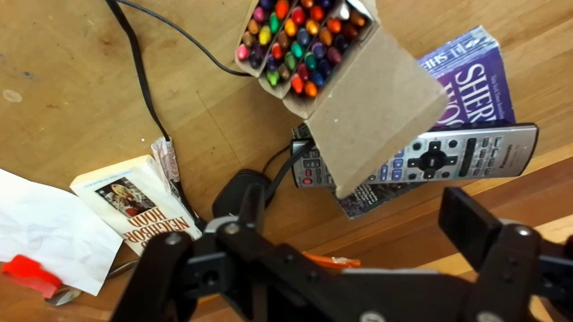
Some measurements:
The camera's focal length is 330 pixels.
**distance from camera to the point at (85, 68)? Answer in a sentence.**
The estimated depth of the point at (85, 68) from the camera is 318mm.

**Need depth of the point at (439, 173) from the camera. Tell me briefly.**
The point at (439, 173) appears at a camera distance of 285mm.

**camera to the point at (58, 55) distance pls
Answer in a sentence.**
The range from the camera to the point at (58, 55) is 309mm.

**between the point at (319, 224) and the point at (226, 115) which is further from camera
Answer in a sentence.**
Given the point at (319, 224) and the point at (226, 115), the farther one from the lens is the point at (319, 224).

